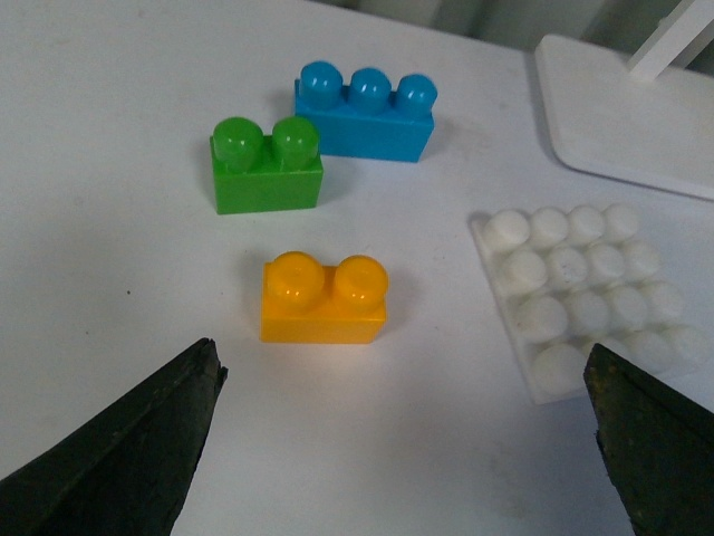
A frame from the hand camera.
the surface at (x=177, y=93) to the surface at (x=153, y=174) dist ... 8 centimeters
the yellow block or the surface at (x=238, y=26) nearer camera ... The yellow block
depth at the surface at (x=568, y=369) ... 25 centimeters
